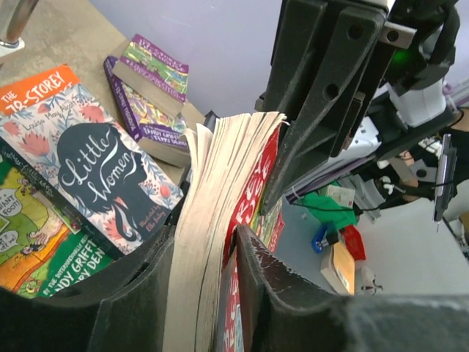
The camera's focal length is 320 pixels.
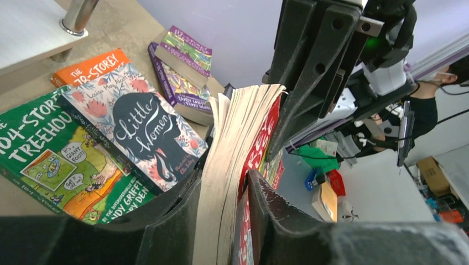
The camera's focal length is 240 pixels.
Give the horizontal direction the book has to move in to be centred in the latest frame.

right

